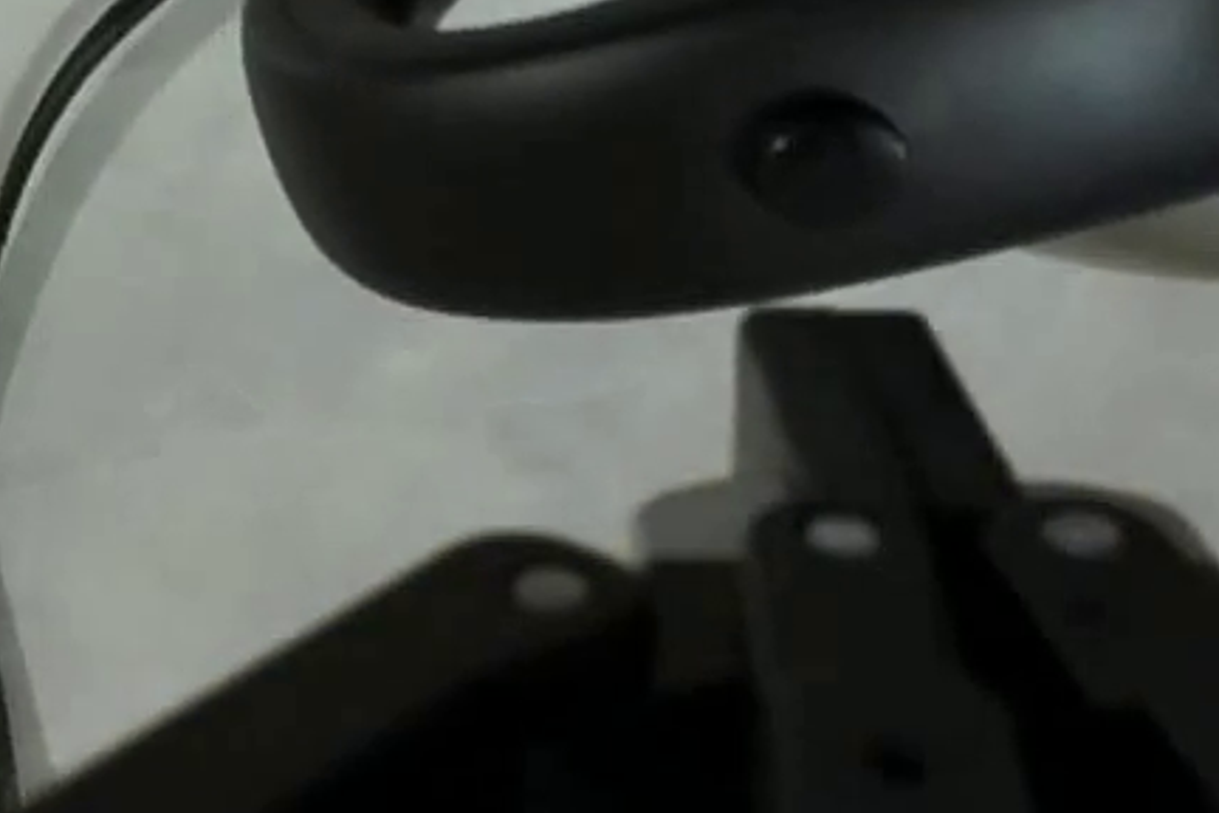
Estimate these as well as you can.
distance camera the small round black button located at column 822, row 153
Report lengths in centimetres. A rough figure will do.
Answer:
Around 22 centimetres.
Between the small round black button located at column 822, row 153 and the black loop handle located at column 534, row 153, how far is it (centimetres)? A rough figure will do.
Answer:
Around 3 centimetres.
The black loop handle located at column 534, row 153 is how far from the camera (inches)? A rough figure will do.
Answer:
Depth: 9 inches.
